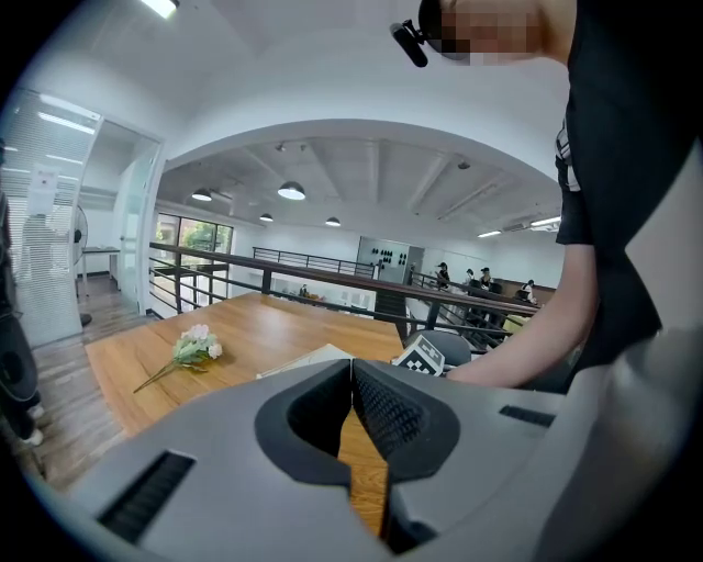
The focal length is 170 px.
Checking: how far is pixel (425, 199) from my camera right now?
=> 5.11 m
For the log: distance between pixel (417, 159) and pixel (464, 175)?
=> 1.20 m
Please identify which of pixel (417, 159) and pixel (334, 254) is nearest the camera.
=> pixel (417, 159)
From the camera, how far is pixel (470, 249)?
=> 5.70 m
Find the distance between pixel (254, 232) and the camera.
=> 6.60 m
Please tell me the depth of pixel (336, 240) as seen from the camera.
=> 6.33 m
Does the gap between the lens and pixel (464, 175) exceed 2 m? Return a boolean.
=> true
